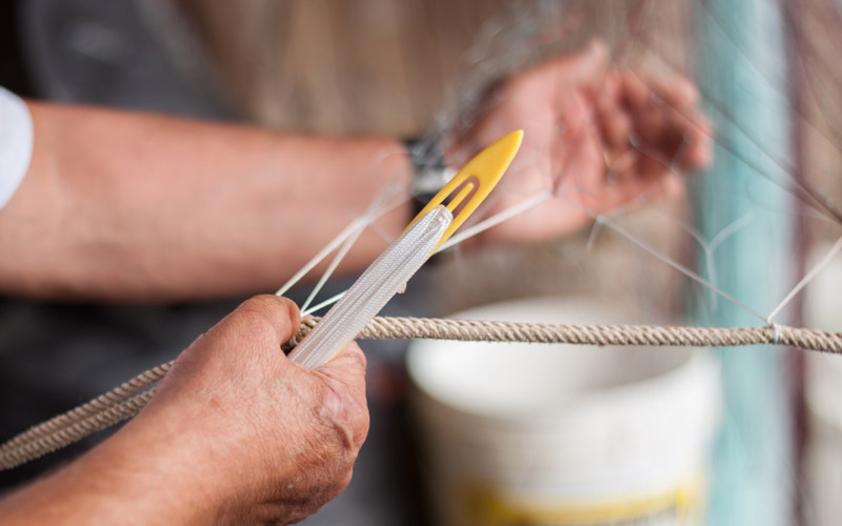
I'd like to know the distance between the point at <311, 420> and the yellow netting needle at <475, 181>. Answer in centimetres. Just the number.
17.4

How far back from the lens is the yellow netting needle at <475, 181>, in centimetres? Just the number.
55.0

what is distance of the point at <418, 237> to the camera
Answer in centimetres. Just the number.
50.2

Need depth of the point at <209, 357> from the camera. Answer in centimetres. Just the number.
45.2

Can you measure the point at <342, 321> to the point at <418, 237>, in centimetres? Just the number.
6.0

